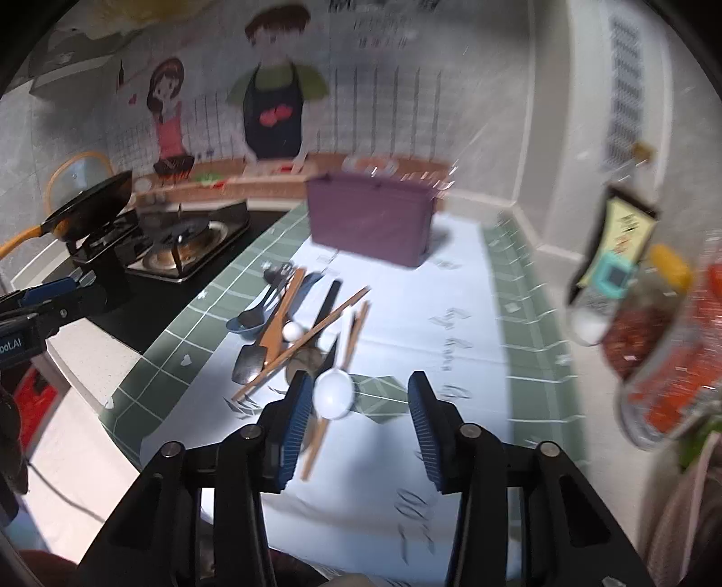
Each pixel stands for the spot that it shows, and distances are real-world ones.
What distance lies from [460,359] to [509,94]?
501 mm

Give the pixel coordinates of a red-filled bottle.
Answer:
(667, 352)

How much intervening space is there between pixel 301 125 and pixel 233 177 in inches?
9.66

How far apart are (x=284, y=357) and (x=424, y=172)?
1.519 feet

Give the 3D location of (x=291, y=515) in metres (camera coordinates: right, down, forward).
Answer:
(-0.047, 0.145, 0.149)

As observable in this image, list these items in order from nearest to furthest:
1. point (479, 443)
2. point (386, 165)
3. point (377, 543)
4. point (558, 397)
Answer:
point (479, 443) < point (377, 543) < point (558, 397) < point (386, 165)

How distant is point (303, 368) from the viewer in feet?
0.834

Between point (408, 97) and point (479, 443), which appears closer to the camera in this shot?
point (479, 443)

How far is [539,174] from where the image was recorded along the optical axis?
1.155ft

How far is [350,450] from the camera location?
193 mm

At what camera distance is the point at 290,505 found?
15.5 centimetres

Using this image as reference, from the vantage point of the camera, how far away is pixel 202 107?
0.501 metres

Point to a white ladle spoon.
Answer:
(333,394)

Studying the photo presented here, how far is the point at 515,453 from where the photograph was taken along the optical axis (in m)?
0.066

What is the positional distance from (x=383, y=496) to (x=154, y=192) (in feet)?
3.423

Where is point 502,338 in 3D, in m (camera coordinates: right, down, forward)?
(0.160, 0.035, 0.283)

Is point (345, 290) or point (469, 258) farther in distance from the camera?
point (469, 258)

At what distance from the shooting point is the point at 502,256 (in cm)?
42.5

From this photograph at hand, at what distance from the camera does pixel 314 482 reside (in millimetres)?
171
